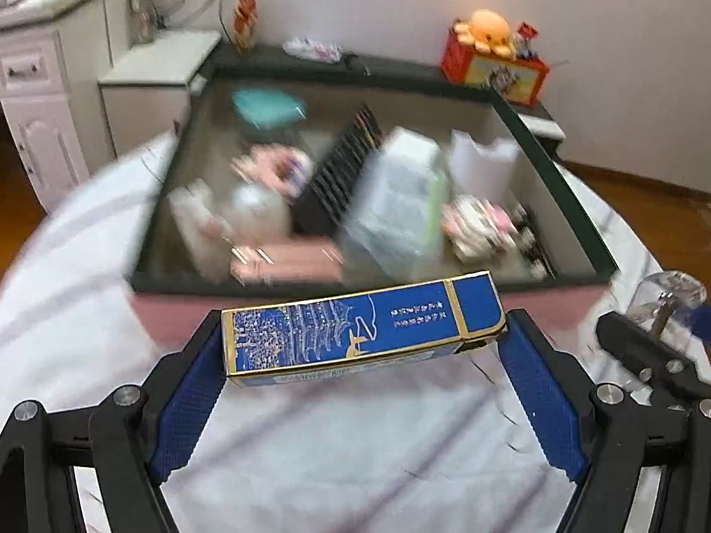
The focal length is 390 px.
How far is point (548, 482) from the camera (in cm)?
16.1
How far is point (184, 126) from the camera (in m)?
0.243
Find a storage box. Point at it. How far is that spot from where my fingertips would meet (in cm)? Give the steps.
Where the fingertips would meet: at (363, 311), depth ≈ 13.1 cm
Storage box: at (333, 337), depth ≈ 9.6 cm
Forward = object depth − fingertip depth = 9.6 − 13.1 = -3.5 cm
Right of the fingertips ≈ -0.8 cm
Down from the fingertips ≈ -0.2 cm
Straight-line distance = √(forward² + right² + down²) = √((-3.5)² + (-0.8)² + (-0.2)²) = 3.6 cm
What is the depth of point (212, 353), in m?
0.091
